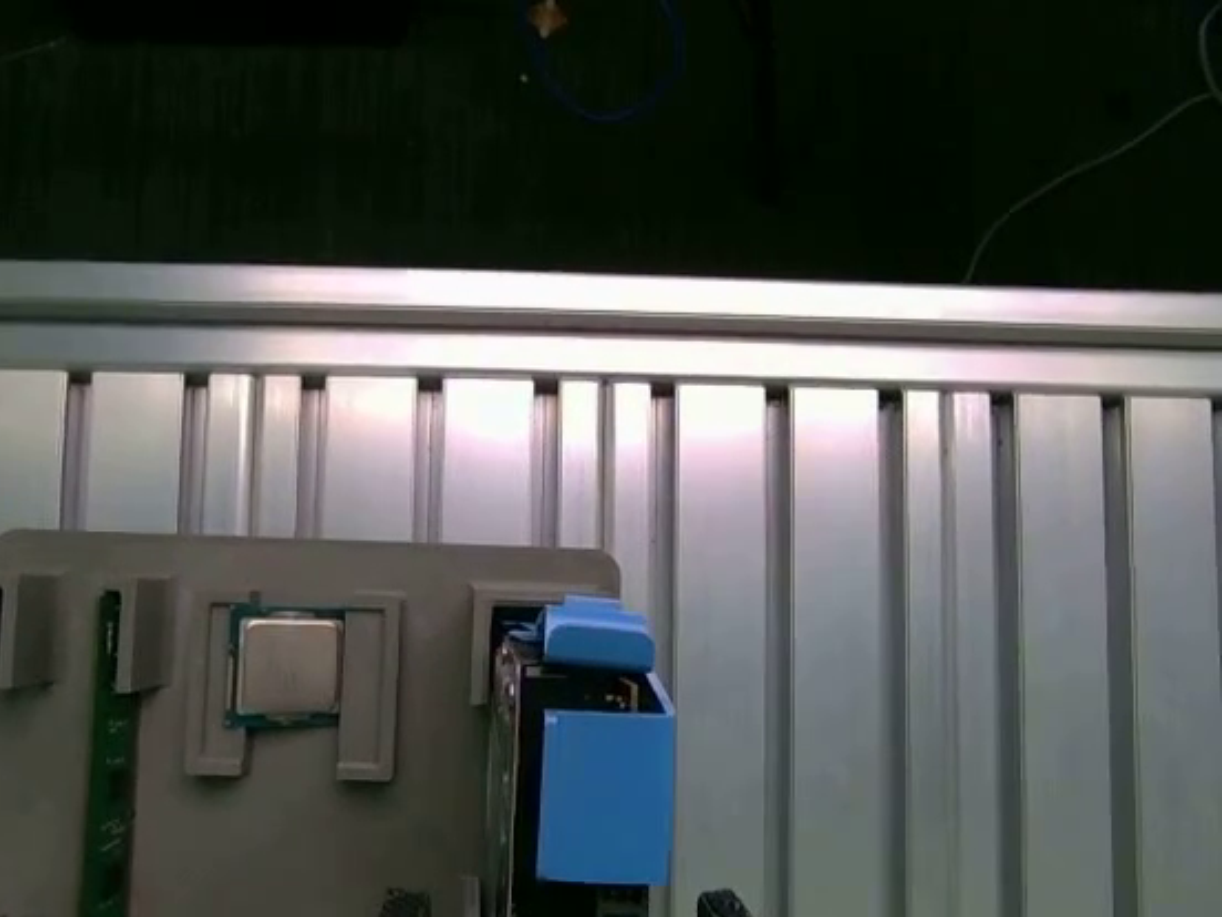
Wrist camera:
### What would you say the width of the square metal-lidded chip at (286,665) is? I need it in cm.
Roughly 3.1 cm

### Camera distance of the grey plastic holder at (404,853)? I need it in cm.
Roughly 28.1 cm

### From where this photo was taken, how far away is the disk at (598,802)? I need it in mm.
Roughly 135 mm

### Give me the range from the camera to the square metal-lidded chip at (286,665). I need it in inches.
Roughly 10.8 in

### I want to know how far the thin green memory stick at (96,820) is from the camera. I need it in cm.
Roughly 25.7 cm

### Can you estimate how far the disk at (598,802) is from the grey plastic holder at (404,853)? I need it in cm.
Roughly 16.5 cm

